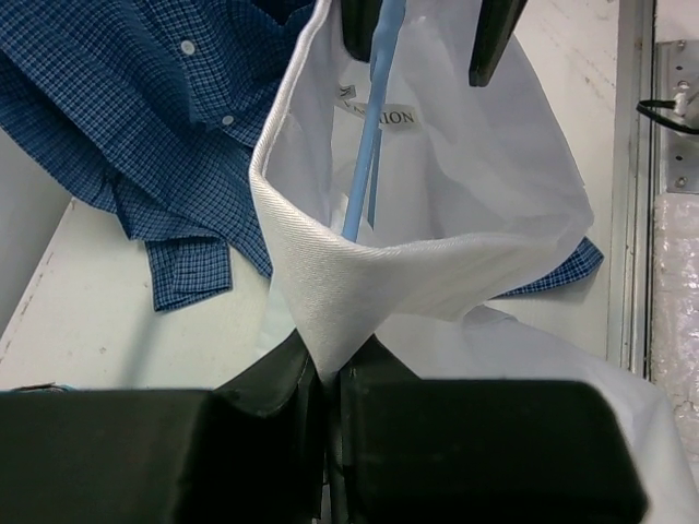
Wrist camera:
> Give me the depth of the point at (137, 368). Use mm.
about 486 millimetres
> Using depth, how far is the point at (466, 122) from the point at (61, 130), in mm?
about 472 millimetres
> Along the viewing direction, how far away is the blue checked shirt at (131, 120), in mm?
about 468 millimetres
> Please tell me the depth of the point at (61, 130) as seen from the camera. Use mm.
about 469 millimetres
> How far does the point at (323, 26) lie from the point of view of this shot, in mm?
about 109 millimetres
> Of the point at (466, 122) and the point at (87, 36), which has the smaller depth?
the point at (466, 122)
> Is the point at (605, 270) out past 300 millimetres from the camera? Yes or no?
yes
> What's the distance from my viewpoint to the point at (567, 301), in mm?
about 414 millimetres
